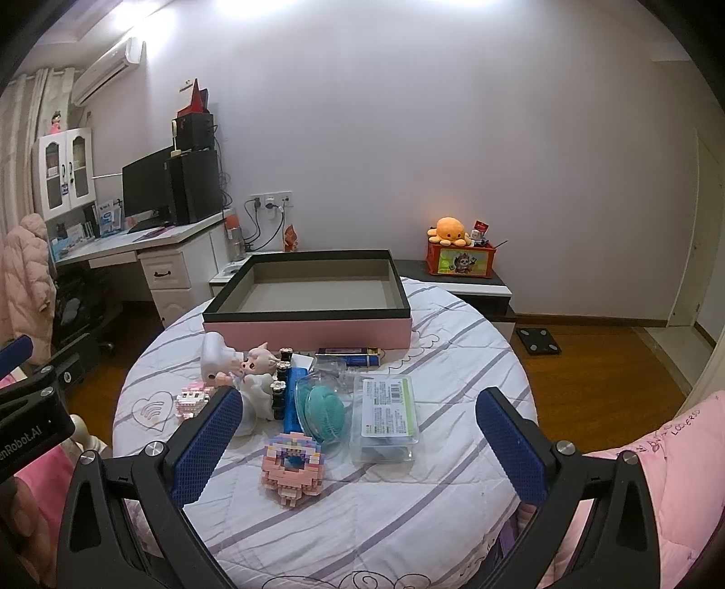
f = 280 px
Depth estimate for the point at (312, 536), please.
16.1 cm, roughly.
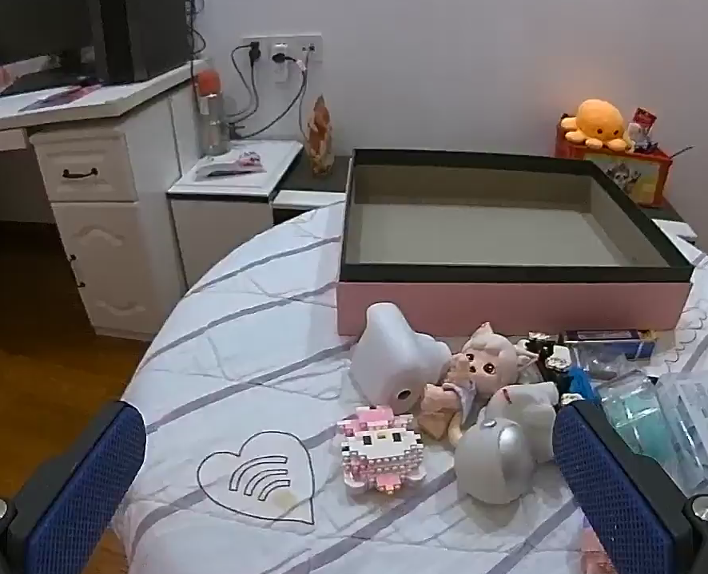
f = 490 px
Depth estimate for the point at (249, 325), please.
36.6 cm, roughly.
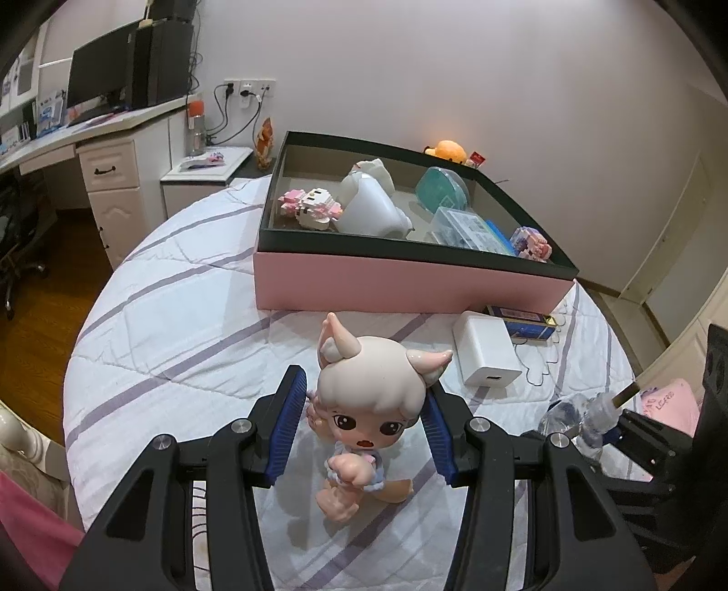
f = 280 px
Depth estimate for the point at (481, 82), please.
94.4 cm, roughly.
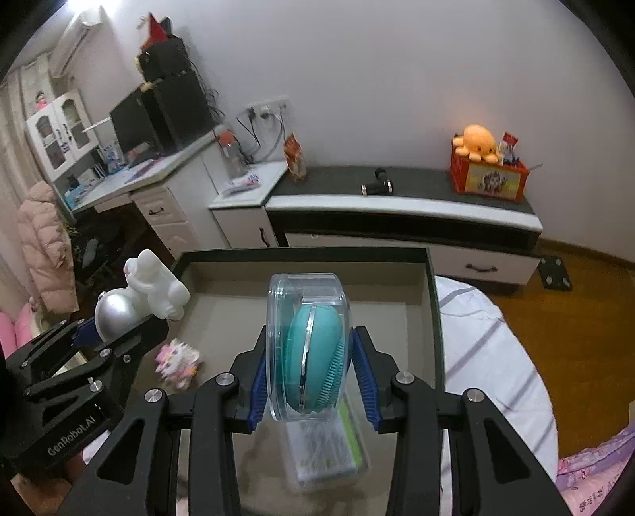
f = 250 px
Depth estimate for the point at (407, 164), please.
107.8 cm, roughly.
